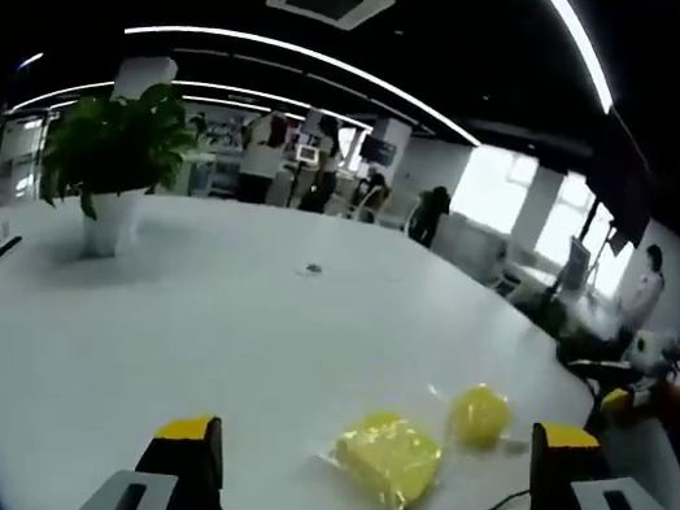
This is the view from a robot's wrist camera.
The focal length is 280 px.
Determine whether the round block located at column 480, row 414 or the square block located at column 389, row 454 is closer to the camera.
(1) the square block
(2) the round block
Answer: (1) the square block
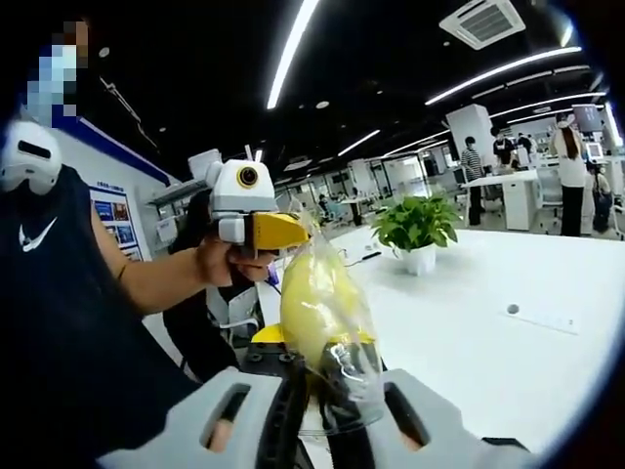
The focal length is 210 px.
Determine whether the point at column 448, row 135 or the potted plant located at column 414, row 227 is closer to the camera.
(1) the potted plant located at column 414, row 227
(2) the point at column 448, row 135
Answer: (1) the potted plant located at column 414, row 227
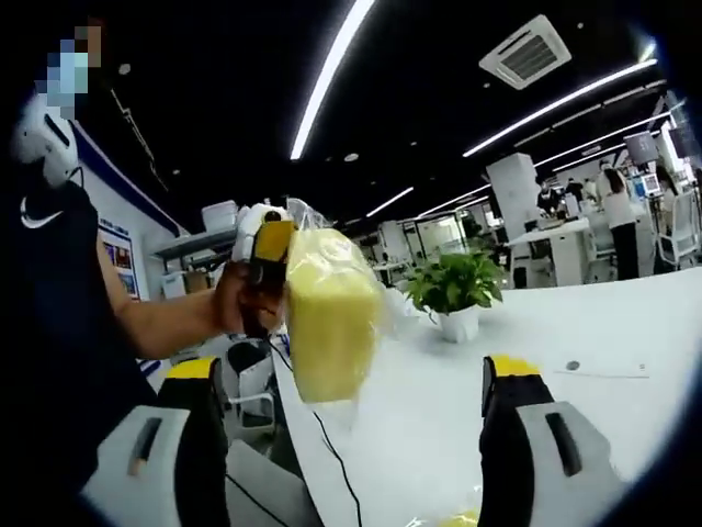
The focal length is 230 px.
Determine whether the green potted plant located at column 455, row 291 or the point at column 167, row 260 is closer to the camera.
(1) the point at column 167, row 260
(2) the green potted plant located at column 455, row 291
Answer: (2) the green potted plant located at column 455, row 291
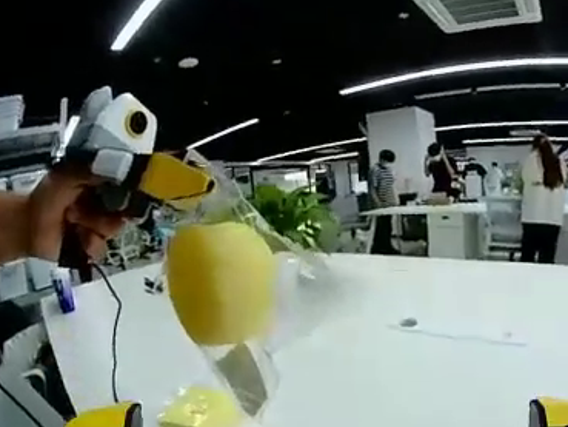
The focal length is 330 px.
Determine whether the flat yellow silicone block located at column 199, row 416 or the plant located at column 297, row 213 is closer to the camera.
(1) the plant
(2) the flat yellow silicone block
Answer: (2) the flat yellow silicone block
